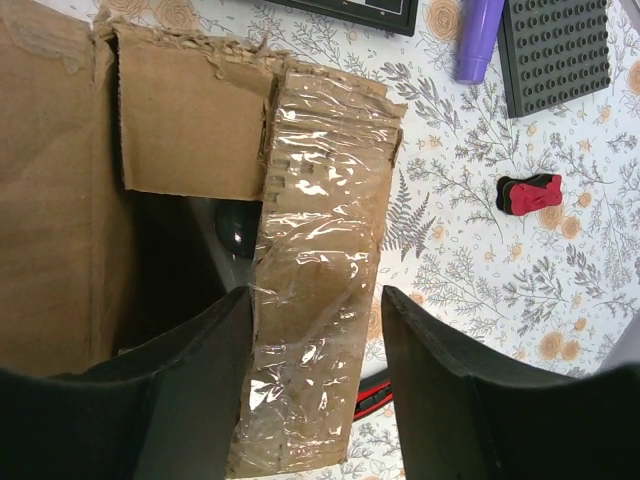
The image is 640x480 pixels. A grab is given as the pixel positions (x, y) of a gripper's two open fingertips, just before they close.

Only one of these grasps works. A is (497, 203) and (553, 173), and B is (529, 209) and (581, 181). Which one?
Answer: A

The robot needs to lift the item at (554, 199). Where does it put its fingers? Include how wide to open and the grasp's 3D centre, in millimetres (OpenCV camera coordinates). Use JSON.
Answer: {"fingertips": [[525, 168], [528, 215]], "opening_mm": 55, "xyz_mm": [239, -60, 451]}

